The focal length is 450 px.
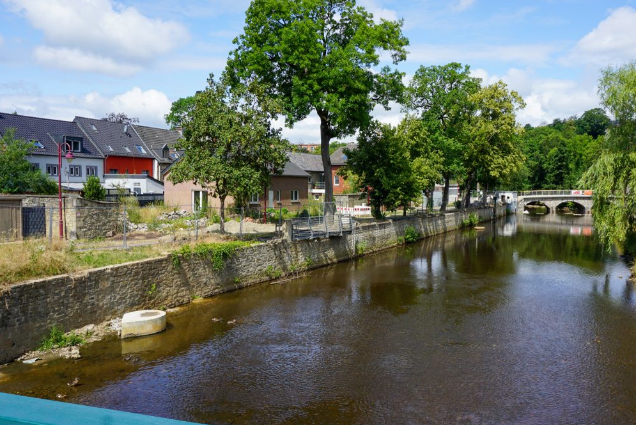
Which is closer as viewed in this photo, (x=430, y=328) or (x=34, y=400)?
(x=34, y=400)

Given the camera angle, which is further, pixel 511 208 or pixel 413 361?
pixel 511 208

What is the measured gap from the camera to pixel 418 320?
16323mm

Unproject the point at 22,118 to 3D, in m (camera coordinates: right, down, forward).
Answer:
(-25.91, -8.27, 39.71)

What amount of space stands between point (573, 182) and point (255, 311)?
71.2 m

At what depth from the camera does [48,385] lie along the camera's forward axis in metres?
10.6

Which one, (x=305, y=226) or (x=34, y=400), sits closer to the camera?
(x=34, y=400)

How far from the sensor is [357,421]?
384 inches

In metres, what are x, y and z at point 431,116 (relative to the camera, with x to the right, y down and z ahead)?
(10.16, -8.59, 40.37)

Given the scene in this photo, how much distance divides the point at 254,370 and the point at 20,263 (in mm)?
7066

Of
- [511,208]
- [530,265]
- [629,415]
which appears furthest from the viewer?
[511,208]

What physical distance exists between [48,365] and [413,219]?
1160 inches

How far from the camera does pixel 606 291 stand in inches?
811

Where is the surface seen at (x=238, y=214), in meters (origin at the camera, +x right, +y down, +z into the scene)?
(-4.89, 0.10, 27.94)

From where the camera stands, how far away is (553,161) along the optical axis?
7398 centimetres

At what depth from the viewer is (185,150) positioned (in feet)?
66.3

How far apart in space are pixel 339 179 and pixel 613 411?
50.4 metres

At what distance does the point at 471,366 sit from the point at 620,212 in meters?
15.4

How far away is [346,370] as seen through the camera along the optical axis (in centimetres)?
1218

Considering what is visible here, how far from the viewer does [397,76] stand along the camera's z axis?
28.9 metres

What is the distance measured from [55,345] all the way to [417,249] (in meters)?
24.9

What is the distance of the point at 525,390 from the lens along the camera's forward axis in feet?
36.6

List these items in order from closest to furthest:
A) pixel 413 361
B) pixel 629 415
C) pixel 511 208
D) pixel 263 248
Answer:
pixel 629 415, pixel 413 361, pixel 263 248, pixel 511 208
